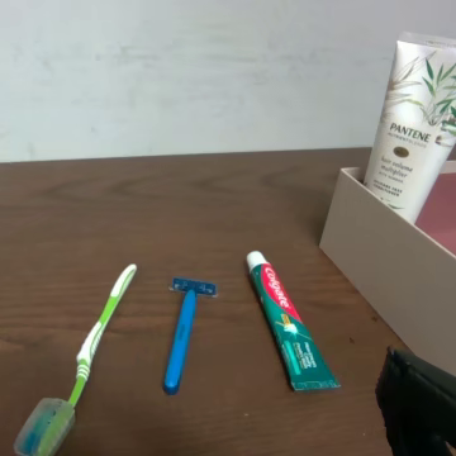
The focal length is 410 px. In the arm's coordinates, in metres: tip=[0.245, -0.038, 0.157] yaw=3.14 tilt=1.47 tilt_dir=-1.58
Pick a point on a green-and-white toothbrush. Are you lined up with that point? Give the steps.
Green-and-white toothbrush: at (50, 422)
Spot straight below the gripper: below the picture
Offset right in the picture: about -0.066 m
Offset up in the picture: about 0.084 m
Picture right, in the arm's axes = (cos(yaw), sin(yaw)) = (cos(3.14), sin(3.14)) = (-1.000, 0.002)
Picture up, in the arm's axes = (-sin(yaw), cos(yaw)) = (-0.002, -1.000)
Move = offset right * picture right + offset up * picture up = -0.066 * (-1.000, 0.002) + 0.084 * (-0.002, -1.000) = (0.066, -0.084) m
Target = tip + move = (0.245, -0.038) + (0.066, -0.084) = (0.311, -0.122) m
Distance to move = sqrt(0.066^2 + (-0.084)^2) = 0.107 m
Lined up (within 0.02 m)? 0.107 >= 0.02, so no
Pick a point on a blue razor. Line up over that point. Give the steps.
Blue razor: at (193, 286)
Spot straight below the gripper: below the picture
Offset right in the picture: about 0.025 m
Offset up in the picture: about 0.219 m
Picture right, in the arm's axes = (cos(yaw), sin(yaw)) = (cos(3.14), sin(3.14)) = (-1.000, 0.002)
Picture up, in the arm's axes = (-sin(yaw), cos(yaw)) = (-0.002, -1.000)
Move = offset right * picture right + offset up * picture up = 0.025 * (-1.000, 0.002) + 0.219 * (-0.002, -1.000) = (-0.025, -0.219) m
Target = tip + move = (0.245, -0.038) + (-0.025, -0.219) = (0.220, -0.257) m
Distance to move = sqrt((-0.025)^2 + (-0.219)^2) = 0.220 m
Lined up to begin with (within 0.02 m)? 0.220 >= 0.02, so no
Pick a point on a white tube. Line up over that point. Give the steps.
White tube: at (443, 69)
Spot straight below the gripper: below the picture
Offset right in the picture: about 0.191 m
Offset up in the picture: about 0.246 m
Picture right, in the arm's axes = (cos(yaw), sin(yaw)) = (cos(3.14), sin(3.14)) = (-1.000, 0.002)
Picture up, in the arm's axes = (-sin(yaw), cos(yaw)) = (-0.002, -1.000)
Move = offset right * picture right + offset up * picture up = 0.191 * (-1.000, 0.002) + 0.246 * (-0.002, -1.000) = (-0.191, -0.246) m
Target = tip + move = (0.245, -0.038) + (-0.191, -0.246) = (0.054, -0.284) m
Distance to move = sqrt((-0.191)^2 + (-0.246)^2) = 0.311 m
Lined up to begin with (within 0.02 m)? 0.311 >= 0.02, so no
